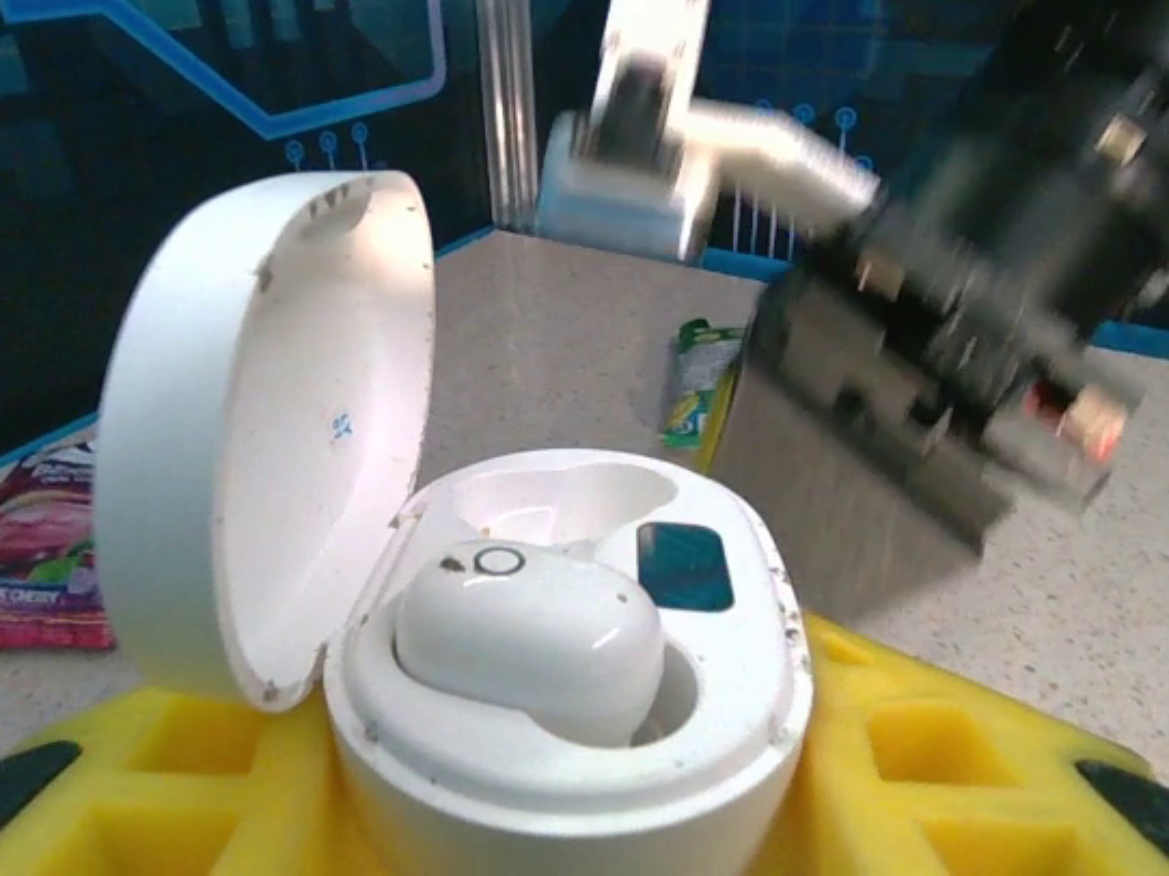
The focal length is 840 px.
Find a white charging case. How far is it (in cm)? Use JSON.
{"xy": [262, 531], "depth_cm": 6.2}
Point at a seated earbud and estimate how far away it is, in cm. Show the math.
Location: (553, 637)
Endpoints: (407, 585), (658, 679)
Apparent size = sqrt((658 - 407)^2 + (679 - 585)^2) = 268 px
Actual size ≈ 2.0 cm
Distance from the camera = focal length * actual size / apparent size = 840 * 2.0 / 268 = 6.3 cm
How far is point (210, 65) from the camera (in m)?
0.615
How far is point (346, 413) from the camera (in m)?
0.081
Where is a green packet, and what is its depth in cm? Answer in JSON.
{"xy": [706, 348], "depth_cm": 56.2}
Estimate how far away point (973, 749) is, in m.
0.063
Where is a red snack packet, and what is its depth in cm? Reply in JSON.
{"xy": [11, 583], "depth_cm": 37.3}
